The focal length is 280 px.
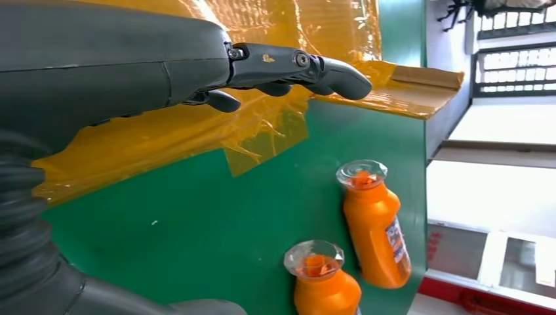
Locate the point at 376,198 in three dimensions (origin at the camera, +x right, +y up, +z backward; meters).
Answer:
(0.106, -0.047, -0.305)

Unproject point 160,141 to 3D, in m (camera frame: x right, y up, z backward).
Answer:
(-0.064, 0.008, -0.155)

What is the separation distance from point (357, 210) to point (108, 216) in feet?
0.774

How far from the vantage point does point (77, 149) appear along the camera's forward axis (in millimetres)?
128

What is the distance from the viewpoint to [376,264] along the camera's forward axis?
324mm

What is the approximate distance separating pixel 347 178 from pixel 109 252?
0.223 meters

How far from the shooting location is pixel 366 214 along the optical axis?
302 mm

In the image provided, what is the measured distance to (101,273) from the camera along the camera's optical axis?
0.462 feet

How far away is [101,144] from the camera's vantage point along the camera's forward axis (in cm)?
13.5

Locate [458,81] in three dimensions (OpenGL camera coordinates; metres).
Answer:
(0.224, 0.091, -0.348)

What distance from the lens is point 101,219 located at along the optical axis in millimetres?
139

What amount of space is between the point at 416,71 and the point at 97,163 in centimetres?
35.4

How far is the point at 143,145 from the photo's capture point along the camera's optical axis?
149 millimetres

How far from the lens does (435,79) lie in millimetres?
351

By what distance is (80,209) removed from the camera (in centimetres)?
13.2

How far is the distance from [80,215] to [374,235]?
272mm
